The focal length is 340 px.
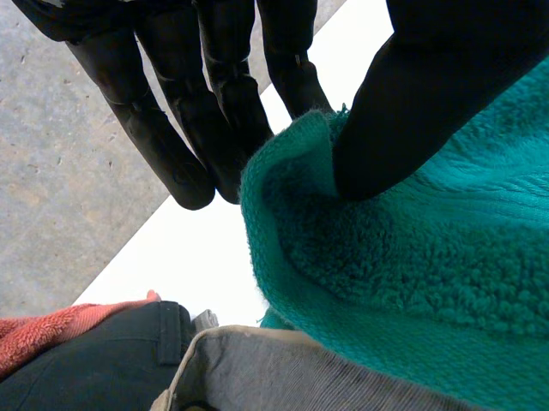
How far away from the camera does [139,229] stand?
21.48 inches

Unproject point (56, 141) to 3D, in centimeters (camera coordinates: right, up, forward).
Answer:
(-30.2, 9.2, 46.0)

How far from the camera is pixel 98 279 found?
1.708 ft

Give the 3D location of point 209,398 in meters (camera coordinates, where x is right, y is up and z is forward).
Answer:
(-0.034, -0.100, 0.175)

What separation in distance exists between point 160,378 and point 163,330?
0.117ft

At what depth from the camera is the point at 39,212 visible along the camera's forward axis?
1.557 feet

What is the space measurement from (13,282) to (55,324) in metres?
0.355

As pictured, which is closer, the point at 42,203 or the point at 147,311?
the point at 147,311

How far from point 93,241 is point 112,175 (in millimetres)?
109

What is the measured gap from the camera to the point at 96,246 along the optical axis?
0.523m

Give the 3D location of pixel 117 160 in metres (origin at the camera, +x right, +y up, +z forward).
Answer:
(-0.237, 0.072, 0.505)

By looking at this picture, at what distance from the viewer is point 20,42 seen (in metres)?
0.414

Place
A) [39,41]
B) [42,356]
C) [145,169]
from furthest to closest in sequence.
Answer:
[145,169]
[39,41]
[42,356]

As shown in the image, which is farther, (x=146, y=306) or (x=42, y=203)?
(x=42, y=203)

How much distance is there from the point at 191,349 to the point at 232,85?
0.426ft

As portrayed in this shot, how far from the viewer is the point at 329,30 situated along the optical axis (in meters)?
0.579

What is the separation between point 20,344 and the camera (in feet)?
0.662

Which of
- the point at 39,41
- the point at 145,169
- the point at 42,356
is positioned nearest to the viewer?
the point at 42,356

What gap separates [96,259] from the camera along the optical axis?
1.730ft

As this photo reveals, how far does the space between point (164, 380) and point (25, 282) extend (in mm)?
426

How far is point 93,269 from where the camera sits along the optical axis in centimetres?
52.8

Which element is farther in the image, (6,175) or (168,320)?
(6,175)

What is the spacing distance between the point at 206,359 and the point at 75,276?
440 mm
